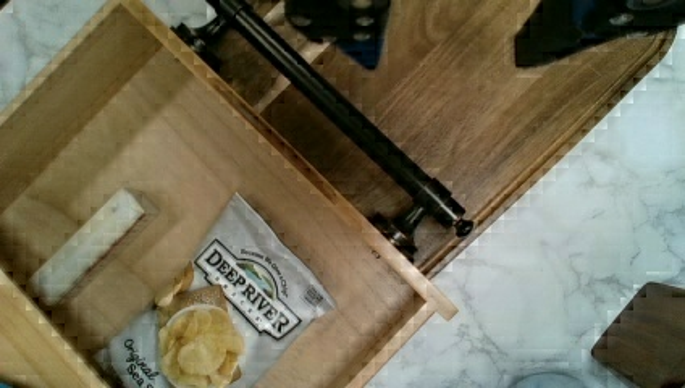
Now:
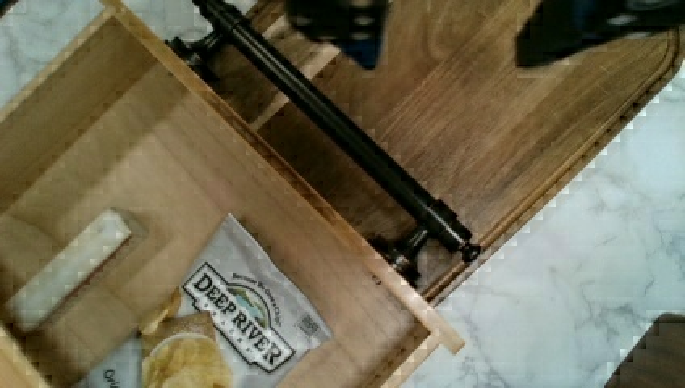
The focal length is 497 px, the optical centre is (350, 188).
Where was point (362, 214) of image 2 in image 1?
[363, 192]
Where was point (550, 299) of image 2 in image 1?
[540, 271]
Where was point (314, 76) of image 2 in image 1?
[315, 61]
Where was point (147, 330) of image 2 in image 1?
[163, 302]
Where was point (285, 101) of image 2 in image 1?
[286, 83]
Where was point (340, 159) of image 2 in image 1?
[341, 139]
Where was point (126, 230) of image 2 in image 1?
[139, 209]
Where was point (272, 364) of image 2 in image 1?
[280, 332]
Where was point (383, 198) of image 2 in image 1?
[383, 176]
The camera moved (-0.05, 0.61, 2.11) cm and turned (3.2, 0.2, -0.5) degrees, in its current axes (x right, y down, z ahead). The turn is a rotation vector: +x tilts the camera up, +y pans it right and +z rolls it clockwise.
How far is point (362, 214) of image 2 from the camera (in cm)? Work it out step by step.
Same point in image 1: (363, 192)
Lens distortion: small
With the camera's turn undone = (363, 192) rotated by (-3.2, -0.2, 0.5) degrees = (361, 220)
Shift in y = 220 − 214 = 6 px, too small to triangulate
Depth ≈ 43.7 cm
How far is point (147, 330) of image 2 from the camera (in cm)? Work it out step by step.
Same point in image 1: (163, 302)
Lens distortion: small
With the camera's turn undone = (163, 302) rotated by (-3.2, -0.2, 0.5) degrees = (157, 330)
Shift in x = 157 − 147 = 10 px
Pixels from centre = 157 − 350 = -193 px
Depth = (focal length × move right − pixels from centre × move ahead) ÷ shift = (497 × (-0.05) − (-193) × 2.11) ÷ 10 = (-24.85 − (-407.23)) ÷ 10 = 382.38 ÷ 10 = 38.2 cm
